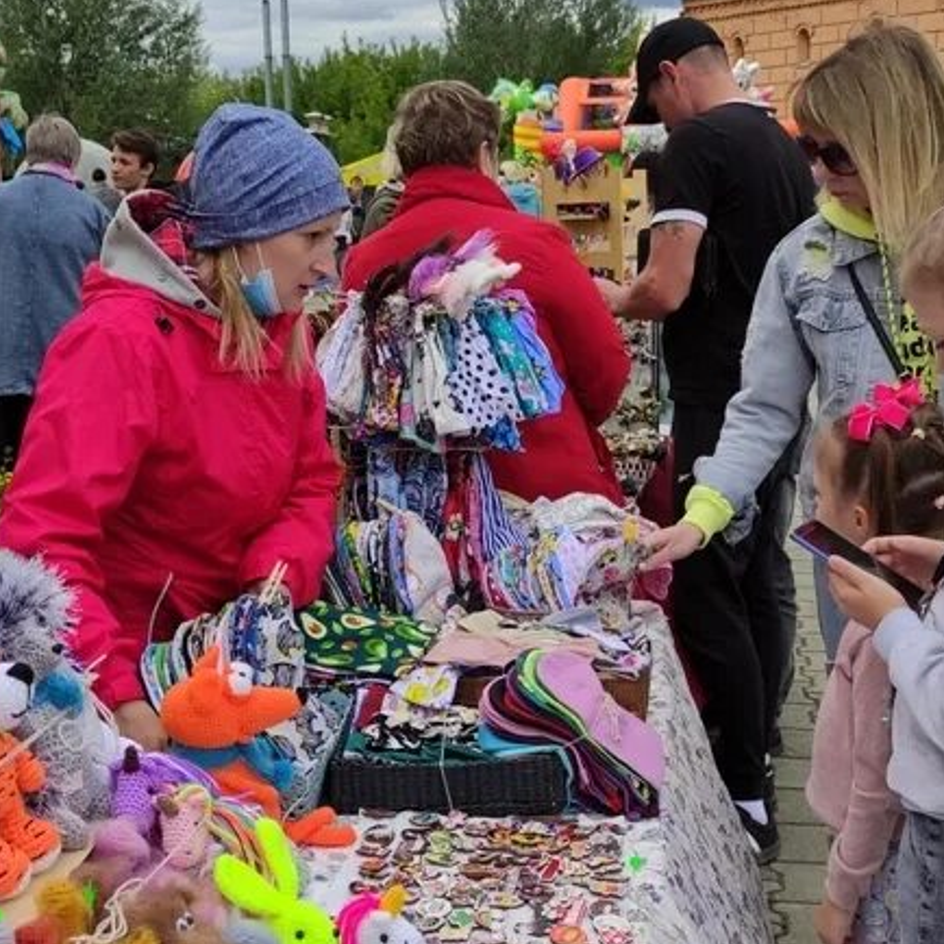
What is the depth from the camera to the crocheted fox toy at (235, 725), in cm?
243.8
